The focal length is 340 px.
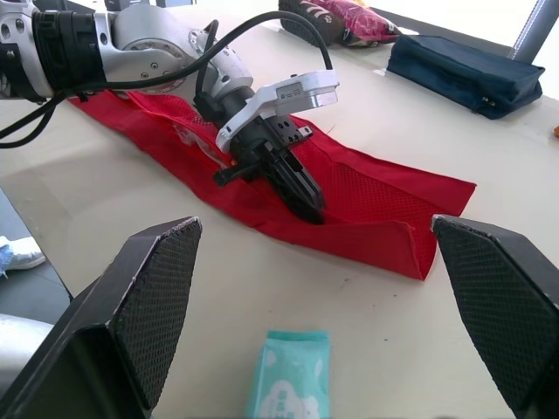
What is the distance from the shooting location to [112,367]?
59 millimetres

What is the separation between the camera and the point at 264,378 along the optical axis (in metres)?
0.185

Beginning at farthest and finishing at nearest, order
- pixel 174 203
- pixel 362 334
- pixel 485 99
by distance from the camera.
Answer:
pixel 485 99 → pixel 174 203 → pixel 362 334

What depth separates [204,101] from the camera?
29.7 cm

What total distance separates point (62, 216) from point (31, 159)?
0.325ft

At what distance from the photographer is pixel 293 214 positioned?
30.9 centimetres

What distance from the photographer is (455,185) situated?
31.9cm

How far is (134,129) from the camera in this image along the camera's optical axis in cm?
38.7

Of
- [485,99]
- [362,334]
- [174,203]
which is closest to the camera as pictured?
[362,334]

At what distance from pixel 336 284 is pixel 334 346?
0.164 feet

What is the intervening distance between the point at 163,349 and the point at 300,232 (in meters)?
0.219

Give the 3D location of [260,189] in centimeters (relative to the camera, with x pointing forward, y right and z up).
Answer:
(32.0, -1.6, 1.7)

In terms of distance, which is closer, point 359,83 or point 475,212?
point 475,212

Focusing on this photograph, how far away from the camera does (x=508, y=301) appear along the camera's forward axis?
68 mm

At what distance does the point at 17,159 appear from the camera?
13.46 inches

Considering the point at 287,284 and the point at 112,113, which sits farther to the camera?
the point at 112,113

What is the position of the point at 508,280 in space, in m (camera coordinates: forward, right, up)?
(0.068, 0.047, -0.015)

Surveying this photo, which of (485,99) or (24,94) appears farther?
(485,99)

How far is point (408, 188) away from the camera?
335mm

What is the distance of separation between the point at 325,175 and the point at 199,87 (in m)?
0.149

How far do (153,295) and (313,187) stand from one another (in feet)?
0.806

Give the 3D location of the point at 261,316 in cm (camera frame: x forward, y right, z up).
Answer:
(23.8, -1.1, -7.6)

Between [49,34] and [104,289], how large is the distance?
0.278 metres
